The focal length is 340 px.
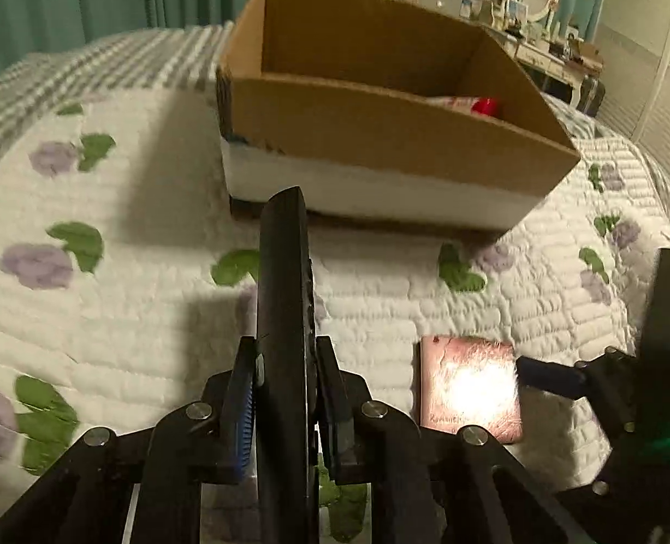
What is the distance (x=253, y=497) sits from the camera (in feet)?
0.382

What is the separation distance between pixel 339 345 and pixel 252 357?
3.15 inches

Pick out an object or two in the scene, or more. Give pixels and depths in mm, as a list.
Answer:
- box [383,145]: 157 mm
- remote [283,325]: 101 mm

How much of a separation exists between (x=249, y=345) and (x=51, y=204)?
0.582ft

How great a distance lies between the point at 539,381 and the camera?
17.0 cm

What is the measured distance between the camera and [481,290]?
219mm

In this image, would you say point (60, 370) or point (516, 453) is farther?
point (516, 453)

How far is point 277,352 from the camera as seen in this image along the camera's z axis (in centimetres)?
9.7

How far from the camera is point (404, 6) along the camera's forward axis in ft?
0.757

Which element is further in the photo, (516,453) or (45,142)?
(45,142)

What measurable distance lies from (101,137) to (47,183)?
6.1cm

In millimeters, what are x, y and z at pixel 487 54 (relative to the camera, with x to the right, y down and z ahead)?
(152, -198, 243)

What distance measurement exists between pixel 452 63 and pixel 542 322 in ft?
0.845

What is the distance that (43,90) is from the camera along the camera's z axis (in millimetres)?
195

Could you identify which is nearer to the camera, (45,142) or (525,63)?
(45,142)

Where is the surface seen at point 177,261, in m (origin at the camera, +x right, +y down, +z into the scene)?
(-0.089, -0.006, 0.176)

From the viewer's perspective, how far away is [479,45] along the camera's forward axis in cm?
25.2

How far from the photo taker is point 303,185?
0.591ft
